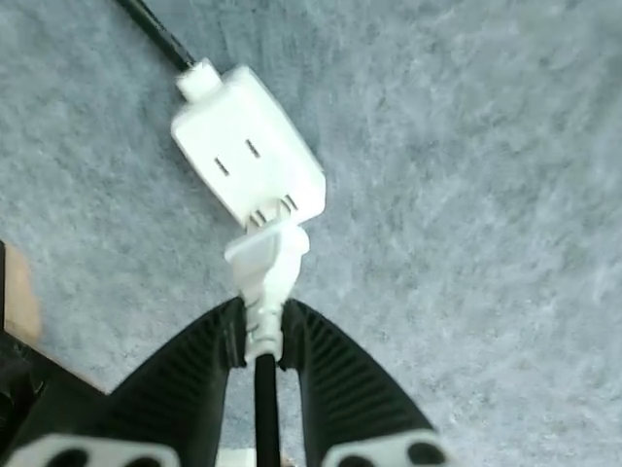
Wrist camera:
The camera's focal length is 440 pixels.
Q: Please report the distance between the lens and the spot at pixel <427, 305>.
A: about 7.9 inches
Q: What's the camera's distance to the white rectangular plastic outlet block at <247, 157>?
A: about 5.4 inches
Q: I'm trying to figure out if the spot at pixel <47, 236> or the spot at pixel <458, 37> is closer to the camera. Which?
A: the spot at pixel <458, 37>
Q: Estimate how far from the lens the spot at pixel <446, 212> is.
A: about 6.8 inches
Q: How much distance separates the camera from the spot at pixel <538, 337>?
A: about 8.2 inches
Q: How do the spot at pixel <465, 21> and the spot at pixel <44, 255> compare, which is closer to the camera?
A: the spot at pixel <465, 21>
